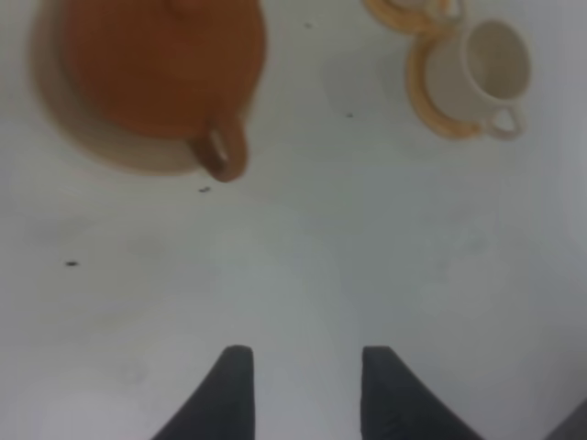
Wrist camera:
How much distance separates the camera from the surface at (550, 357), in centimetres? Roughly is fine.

Roughly 34 cm from the viewpoint.

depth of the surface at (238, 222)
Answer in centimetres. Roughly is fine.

Its depth is about 28 cm.

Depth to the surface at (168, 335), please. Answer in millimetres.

Depth: 261 mm.

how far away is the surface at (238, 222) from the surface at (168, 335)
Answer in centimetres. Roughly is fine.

Close to 6 cm.

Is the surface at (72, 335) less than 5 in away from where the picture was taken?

No

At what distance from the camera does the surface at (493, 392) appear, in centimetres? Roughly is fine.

Maybe 32 cm.

